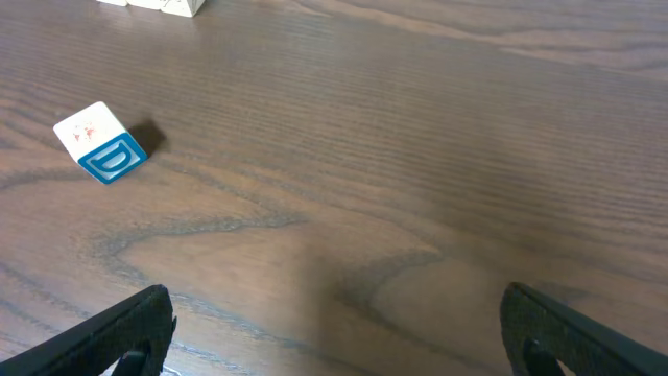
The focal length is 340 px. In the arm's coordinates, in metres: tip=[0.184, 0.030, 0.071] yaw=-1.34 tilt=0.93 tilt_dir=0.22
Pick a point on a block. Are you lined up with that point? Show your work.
Block: at (102, 147)
Going straight down, the gripper lands at: (328, 338)
Error right in the picture ≈ -0.126 m
Error up in the picture ≈ 0.092 m
Picture right, in the arm's axes = (cos(yaw), sin(yaw)) = (cos(-1.34), sin(-1.34)) = (0.229, -0.973)
Picture up, in the arm's axes = (-sin(yaw), cos(yaw)) = (0.973, 0.229)
Move = error right · picture right + error up · picture up = -0.126 · (0.229, -0.973) + 0.092 · (0.973, 0.229) = (0.061, 0.144) m
Goal = tip + move = (0.184, 0.030) + (0.061, 0.144) = (0.245, 0.174) m
Distance to move = √(0.061² + 0.144²) = 0.156 m
Lined up (within 0.02 m)? 0.156 ≥ 0.02, so no
